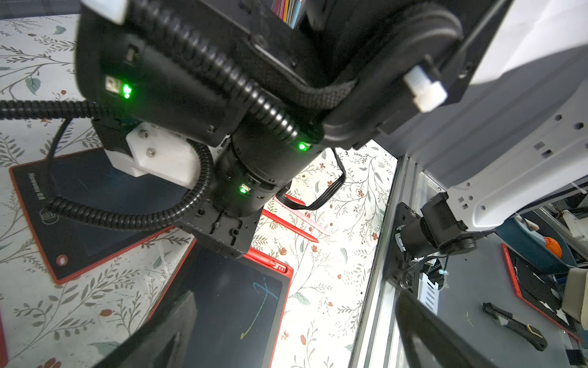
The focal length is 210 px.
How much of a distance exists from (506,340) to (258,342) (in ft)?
1.685

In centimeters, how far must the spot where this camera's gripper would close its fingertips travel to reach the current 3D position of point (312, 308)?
22.9

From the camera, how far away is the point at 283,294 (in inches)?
11.06

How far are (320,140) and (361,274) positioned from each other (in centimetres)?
33.0

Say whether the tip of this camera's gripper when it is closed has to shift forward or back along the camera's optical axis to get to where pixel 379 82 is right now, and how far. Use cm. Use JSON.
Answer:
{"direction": "back", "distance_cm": 2.7}

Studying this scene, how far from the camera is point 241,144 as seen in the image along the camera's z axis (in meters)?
0.120

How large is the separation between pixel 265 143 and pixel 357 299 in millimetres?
313

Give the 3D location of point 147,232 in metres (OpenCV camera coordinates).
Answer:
(-0.179, 0.056, 0.252)

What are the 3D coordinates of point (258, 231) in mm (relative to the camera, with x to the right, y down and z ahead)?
(-54, 68, 317)

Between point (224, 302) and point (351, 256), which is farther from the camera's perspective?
point (351, 256)

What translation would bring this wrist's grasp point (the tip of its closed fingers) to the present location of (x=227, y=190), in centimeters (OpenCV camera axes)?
(-4.8, -4.5, 5.5)

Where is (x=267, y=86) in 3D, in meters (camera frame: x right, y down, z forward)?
(-0.010, -0.036, 0.081)

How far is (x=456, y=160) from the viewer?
1.908 ft

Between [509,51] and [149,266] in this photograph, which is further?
[149,266]

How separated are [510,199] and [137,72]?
0.380 m

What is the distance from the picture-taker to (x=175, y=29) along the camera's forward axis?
6.6 cm

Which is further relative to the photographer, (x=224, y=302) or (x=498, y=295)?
(x=498, y=295)

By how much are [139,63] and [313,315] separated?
0.312 metres

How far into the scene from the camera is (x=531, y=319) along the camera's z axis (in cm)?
48.2

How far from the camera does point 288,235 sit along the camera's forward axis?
13.10 inches

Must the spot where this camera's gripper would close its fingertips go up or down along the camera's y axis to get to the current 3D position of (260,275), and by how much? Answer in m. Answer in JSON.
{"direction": "down", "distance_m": 0.067}

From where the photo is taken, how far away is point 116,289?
0.218 m

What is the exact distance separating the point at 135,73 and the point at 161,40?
1.6 centimetres

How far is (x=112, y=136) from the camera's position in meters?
0.159

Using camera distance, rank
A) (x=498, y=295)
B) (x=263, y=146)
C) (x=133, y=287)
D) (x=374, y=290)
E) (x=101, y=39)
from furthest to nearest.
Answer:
1. (x=498, y=295)
2. (x=374, y=290)
3. (x=133, y=287)
4. (x=263, y=146)
5. (x=101, y=39)

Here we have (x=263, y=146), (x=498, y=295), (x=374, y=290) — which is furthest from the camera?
(x=498, y=295)

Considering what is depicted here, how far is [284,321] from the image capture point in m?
0.268
